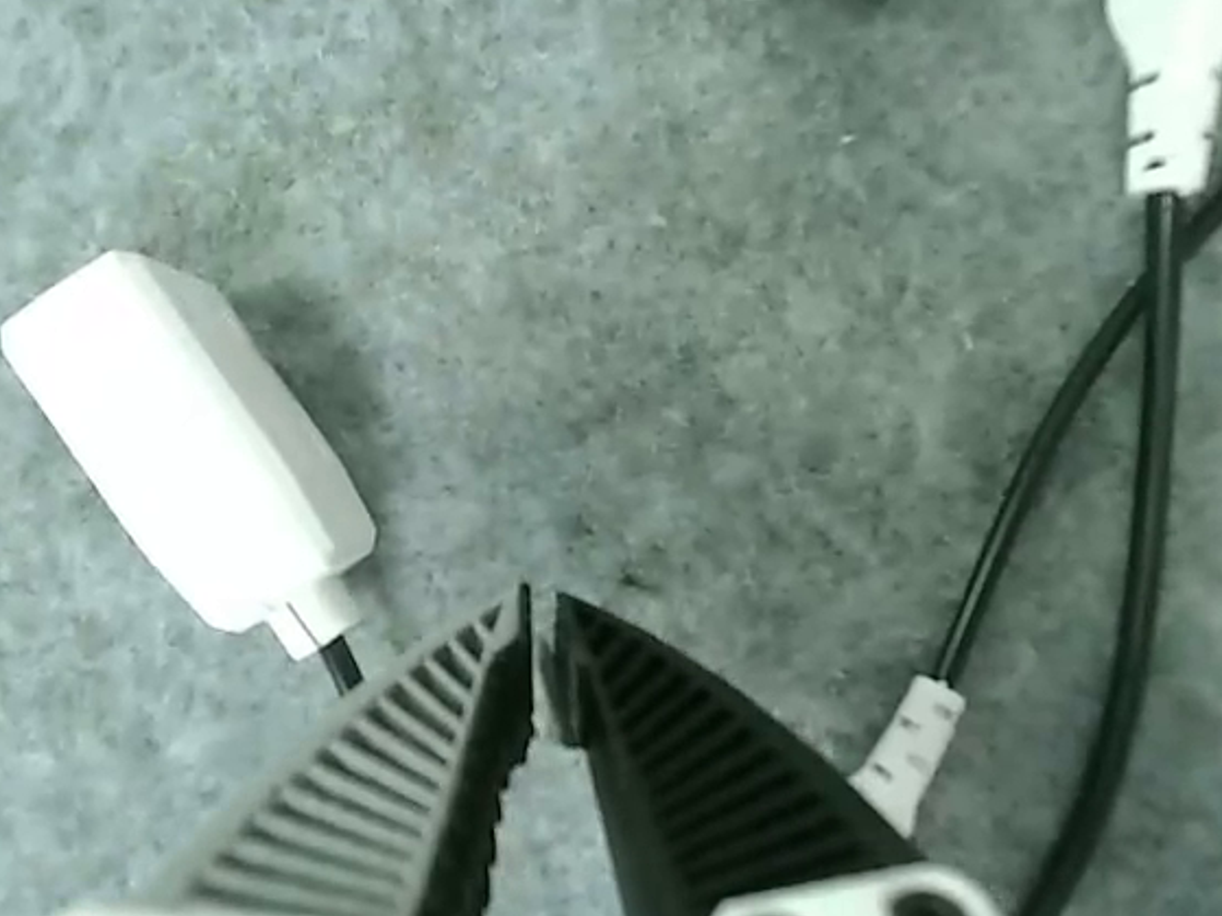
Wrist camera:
How wide must the gripper open to fit around the outlet socket? Roughly is fine. Don't use digits. Answer: Three centimetres
Measure longest side of the outlet socket. Roughly is fine. Don't use digits. Answer: Six centimetres
camera to the outlet socket distance pls
Roughly is fine. Don't use digits. Answer: Thirteen centimetres
